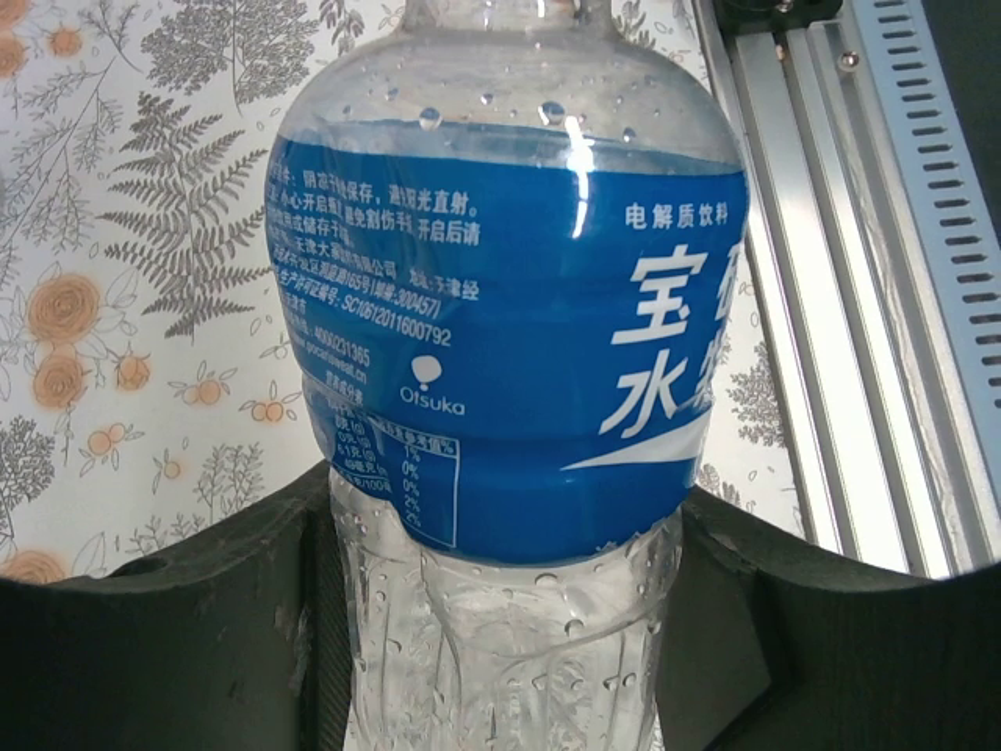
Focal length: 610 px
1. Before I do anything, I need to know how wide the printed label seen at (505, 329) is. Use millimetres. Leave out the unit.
52
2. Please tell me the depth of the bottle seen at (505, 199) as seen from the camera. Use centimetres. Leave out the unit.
5.5
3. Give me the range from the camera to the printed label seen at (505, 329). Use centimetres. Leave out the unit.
6.0
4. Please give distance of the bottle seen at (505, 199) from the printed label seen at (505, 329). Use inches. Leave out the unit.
0.5
